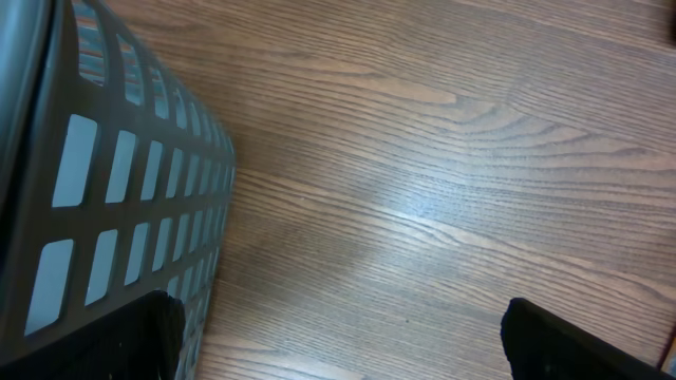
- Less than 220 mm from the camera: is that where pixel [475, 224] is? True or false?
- false
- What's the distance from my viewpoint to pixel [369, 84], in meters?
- 0.332 m, roughly.
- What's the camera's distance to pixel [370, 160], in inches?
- It's 13.1 in away.
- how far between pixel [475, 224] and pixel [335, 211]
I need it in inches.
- Somewhere around 5.3 in.
